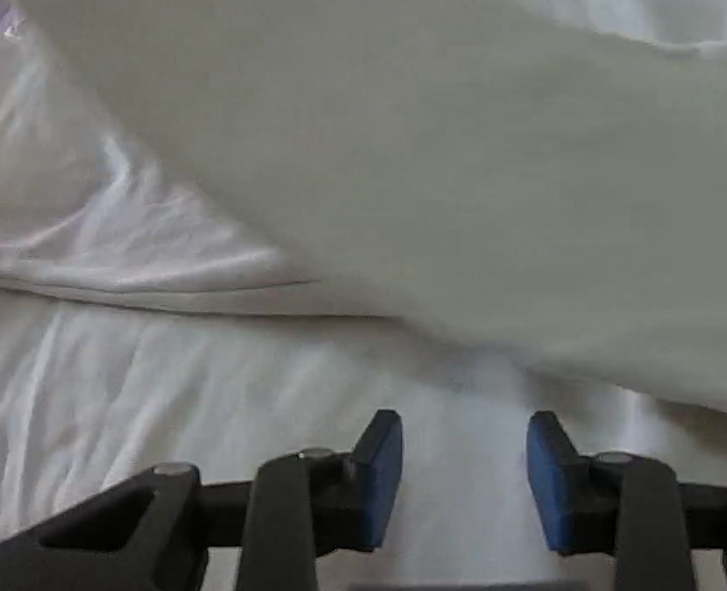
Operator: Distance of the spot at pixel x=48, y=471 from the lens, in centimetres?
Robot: 22.1 cm
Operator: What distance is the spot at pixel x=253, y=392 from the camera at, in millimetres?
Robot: 213 mm
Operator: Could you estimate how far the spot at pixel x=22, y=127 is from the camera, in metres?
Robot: 0.344 m
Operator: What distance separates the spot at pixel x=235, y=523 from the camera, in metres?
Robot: 0.090 m
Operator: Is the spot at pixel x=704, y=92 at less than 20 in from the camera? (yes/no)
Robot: yes
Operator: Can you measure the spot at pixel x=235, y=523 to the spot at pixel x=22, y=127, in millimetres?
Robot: 340 mm
